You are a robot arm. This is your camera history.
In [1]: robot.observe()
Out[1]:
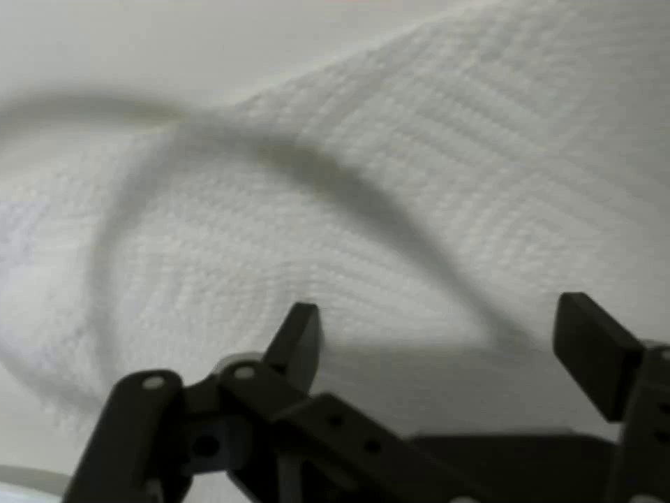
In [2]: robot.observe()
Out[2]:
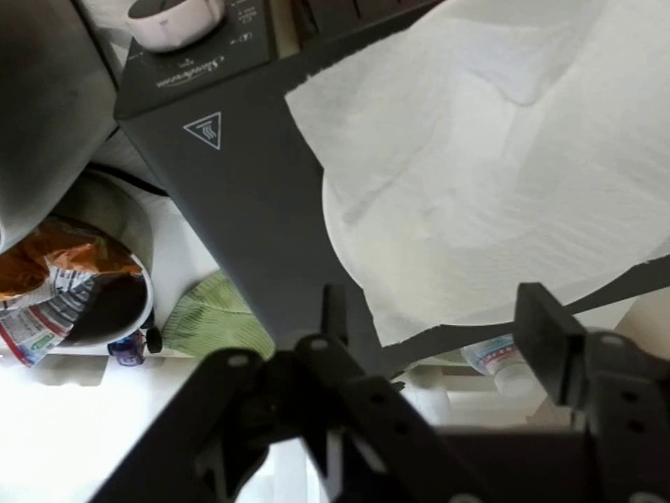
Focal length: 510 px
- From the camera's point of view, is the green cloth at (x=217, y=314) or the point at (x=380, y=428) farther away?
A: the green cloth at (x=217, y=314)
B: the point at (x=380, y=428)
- A: the green cloth at (x=217, y=314)
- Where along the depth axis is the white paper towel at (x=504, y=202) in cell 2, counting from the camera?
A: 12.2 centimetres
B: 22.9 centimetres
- B: 22.9 centimetres
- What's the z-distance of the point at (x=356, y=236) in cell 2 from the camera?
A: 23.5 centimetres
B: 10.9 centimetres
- A: 23.5 centimetres
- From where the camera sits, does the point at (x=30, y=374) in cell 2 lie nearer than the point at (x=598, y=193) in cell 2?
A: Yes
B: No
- B: No
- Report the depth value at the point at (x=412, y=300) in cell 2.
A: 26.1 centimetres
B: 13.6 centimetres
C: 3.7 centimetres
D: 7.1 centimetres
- A: 26.1 centimetres
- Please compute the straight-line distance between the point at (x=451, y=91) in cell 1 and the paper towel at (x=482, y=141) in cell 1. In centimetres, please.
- 1.6 centimetres
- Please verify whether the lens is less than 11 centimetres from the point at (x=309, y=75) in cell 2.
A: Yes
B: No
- B: No
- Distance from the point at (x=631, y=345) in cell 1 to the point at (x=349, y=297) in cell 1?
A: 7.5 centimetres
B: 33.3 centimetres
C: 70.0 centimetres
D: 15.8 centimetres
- A: 7.5 centimetres
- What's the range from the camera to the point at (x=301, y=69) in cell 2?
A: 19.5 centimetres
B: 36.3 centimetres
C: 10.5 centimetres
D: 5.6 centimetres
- A: 19.5 centimetres
